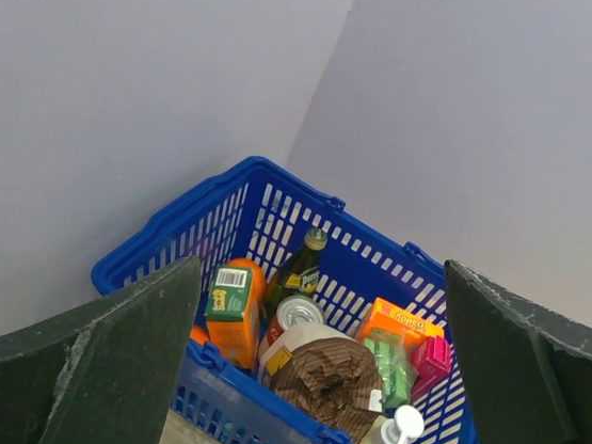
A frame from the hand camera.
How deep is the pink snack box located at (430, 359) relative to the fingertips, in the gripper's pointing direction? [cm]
Approximately 10.7 centimetres
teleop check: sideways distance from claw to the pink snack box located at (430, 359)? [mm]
111 millimetres right
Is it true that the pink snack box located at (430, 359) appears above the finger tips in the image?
No
